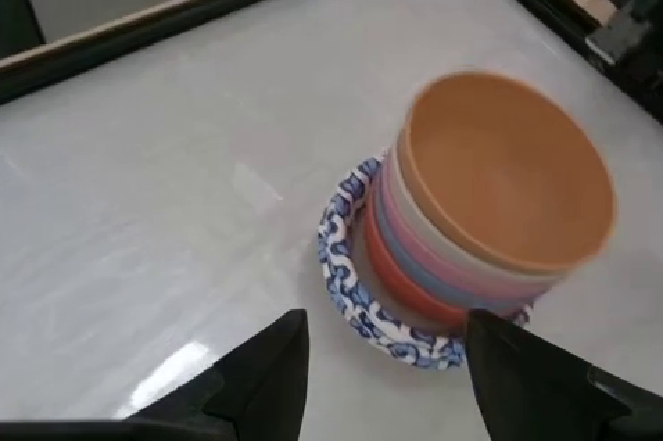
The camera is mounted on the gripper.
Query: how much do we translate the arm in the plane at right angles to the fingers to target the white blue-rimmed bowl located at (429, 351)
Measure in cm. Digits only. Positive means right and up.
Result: [+4.0, -9.2]
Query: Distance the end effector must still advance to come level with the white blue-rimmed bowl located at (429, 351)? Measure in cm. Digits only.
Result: 13.7
